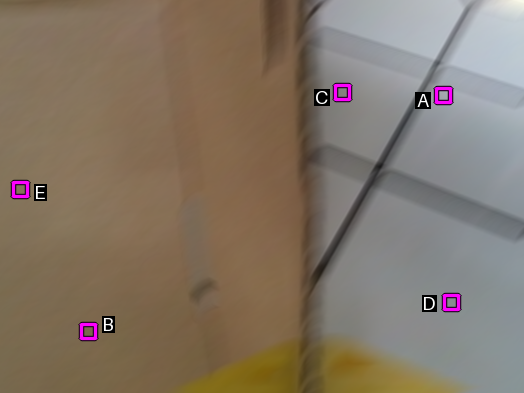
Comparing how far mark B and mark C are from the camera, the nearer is mark B.
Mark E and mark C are 20.5cm apart.
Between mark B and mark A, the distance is 23.9cm.
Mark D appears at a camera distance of 21.4cm.
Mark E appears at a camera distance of 14.8cm.
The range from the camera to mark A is 29.8cm.
